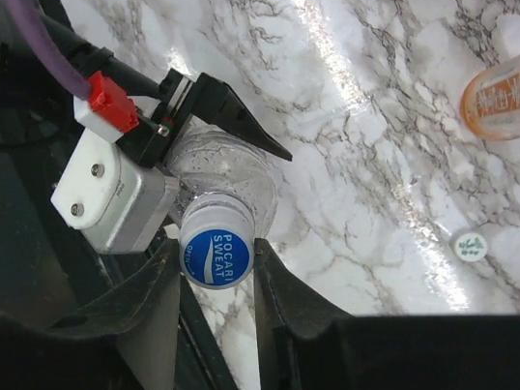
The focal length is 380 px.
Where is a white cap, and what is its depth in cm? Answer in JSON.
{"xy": [216, 240], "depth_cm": 14.0}
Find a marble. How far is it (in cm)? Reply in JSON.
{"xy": [353, 58], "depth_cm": 38.1}
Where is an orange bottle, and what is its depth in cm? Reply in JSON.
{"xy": [501, 100], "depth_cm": 26.3}
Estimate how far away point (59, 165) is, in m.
0.488
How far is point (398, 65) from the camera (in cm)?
37.1
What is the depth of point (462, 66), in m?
0.356
